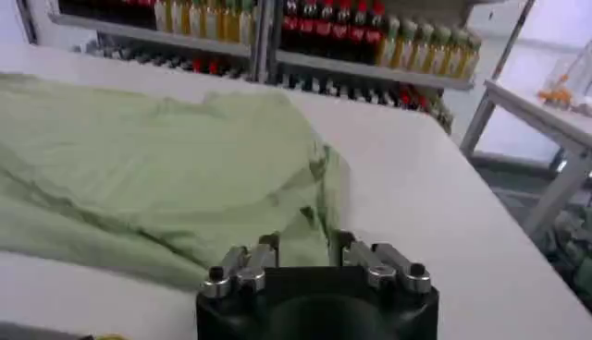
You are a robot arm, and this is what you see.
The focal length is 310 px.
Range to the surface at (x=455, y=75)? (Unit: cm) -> 134.0 cm
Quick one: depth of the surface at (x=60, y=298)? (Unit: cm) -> 22.3 cm
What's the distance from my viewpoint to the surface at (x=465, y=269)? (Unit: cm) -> 31.2 cm
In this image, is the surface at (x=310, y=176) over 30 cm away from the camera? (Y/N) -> Y
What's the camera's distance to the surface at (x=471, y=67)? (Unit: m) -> 1.319 m
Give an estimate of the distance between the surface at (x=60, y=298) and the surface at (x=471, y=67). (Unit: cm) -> 153.6 cm
